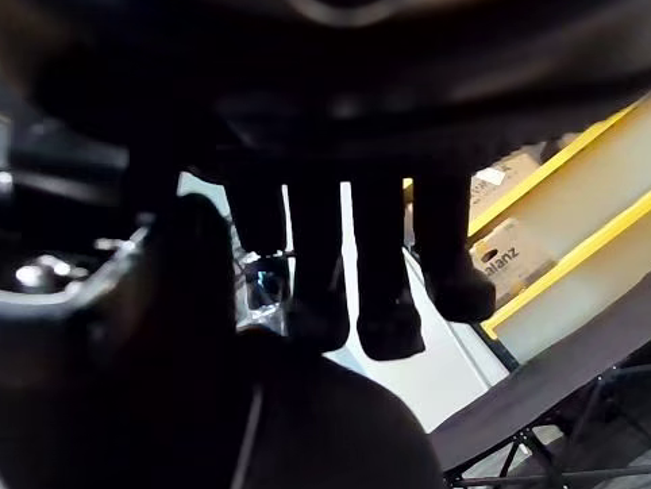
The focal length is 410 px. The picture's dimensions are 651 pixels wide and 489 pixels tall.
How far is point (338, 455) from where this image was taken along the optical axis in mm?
67

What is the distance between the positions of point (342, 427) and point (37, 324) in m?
0.050

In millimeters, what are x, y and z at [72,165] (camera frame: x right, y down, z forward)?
(-37, -11, 59)

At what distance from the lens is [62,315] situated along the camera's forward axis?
0.162ft

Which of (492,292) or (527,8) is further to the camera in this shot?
(492,292)

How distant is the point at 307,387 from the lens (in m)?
0.074

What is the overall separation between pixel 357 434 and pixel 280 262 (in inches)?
2.34

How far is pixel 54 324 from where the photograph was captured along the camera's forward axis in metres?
0.049

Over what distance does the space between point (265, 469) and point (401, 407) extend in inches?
1.27

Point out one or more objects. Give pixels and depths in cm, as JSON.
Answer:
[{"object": "dark shell", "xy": [331, 488], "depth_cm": 6.4}]

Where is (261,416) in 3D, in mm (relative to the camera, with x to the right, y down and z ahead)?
(-11, 30, 69)

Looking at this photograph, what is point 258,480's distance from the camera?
0.201ft

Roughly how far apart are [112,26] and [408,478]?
3.14 inches

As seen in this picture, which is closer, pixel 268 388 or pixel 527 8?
pixel 527 8

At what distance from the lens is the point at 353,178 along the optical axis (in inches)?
3.19

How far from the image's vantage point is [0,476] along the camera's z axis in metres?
0.061

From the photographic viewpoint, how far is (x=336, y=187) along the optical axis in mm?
101

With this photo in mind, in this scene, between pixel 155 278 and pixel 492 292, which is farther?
pixel 492 292
